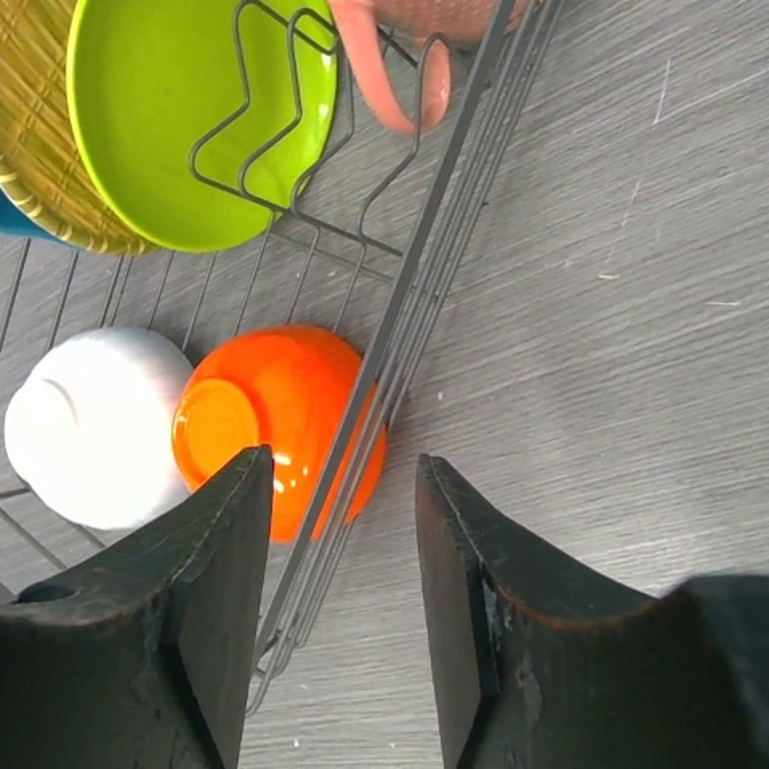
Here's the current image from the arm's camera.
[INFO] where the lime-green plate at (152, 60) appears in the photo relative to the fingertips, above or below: above
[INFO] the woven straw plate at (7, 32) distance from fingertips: 0.226 metres
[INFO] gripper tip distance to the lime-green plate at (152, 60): 0.214 metres
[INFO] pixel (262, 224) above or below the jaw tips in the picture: above
